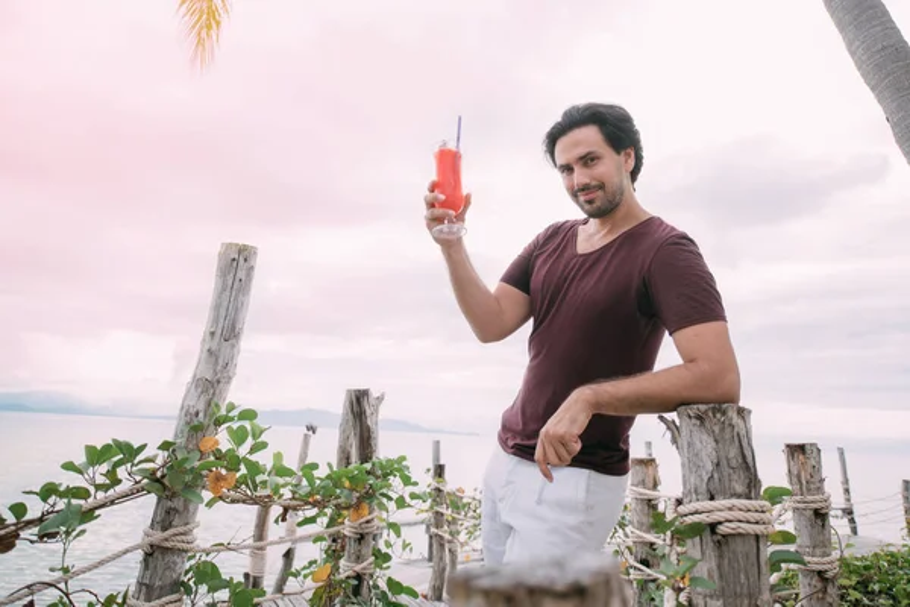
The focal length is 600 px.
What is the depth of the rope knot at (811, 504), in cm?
295.1
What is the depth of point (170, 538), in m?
2.492
